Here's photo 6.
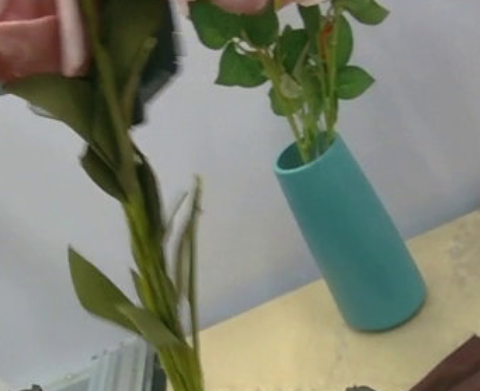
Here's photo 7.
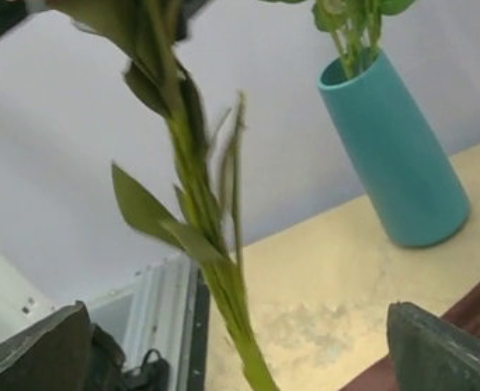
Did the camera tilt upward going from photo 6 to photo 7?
No.

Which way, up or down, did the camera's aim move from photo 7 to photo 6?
Up.

